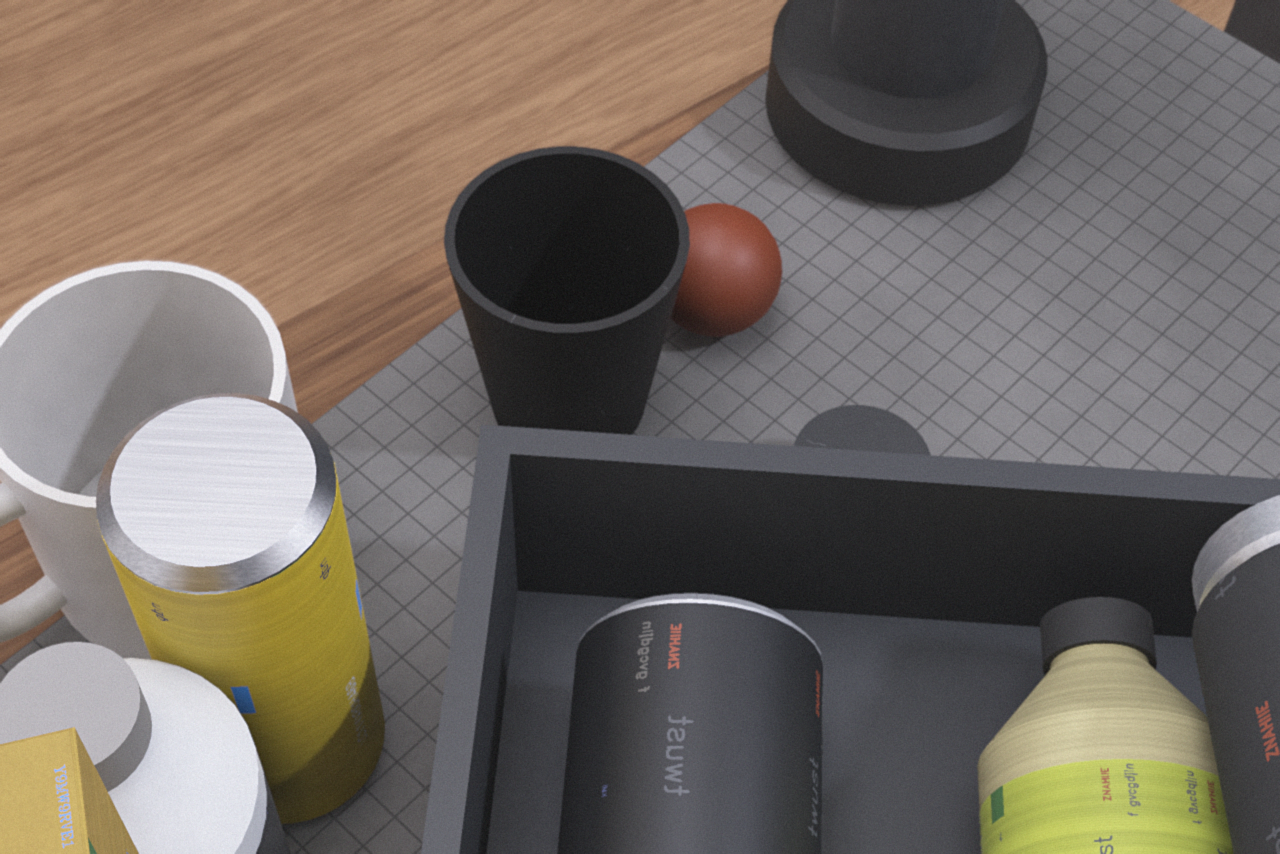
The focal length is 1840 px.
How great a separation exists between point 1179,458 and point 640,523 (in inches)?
7.30

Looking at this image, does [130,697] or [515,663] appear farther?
[515,663]

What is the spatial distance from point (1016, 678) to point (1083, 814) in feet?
0.308

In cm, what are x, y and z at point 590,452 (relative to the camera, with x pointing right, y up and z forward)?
(-1.3, -0.7, 48.6)

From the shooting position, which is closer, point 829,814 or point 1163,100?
point 829,814

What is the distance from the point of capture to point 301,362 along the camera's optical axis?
59.6 centimetres

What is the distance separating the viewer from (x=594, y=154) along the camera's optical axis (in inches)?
21.33

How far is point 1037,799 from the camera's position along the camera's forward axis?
449mm

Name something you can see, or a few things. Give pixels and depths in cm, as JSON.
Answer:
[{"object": "ball", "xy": [726, 271], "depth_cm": 57.2}, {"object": "cup", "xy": [567, 270], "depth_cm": 57.5}]

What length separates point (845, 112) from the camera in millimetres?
616

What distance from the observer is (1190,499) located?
48.2cm

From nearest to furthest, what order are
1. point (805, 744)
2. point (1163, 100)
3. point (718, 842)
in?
1. point (718, 842)
2. point (805, 744)
3. point (1163, 100)

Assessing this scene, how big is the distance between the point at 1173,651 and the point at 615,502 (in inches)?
6.80

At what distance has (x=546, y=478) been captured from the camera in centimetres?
49.4

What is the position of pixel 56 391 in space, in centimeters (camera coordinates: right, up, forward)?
(-16.6, 1.0, 52.4)

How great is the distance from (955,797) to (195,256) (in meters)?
1.360

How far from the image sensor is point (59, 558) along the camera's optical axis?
0.492m

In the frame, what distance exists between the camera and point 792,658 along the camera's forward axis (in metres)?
0.470
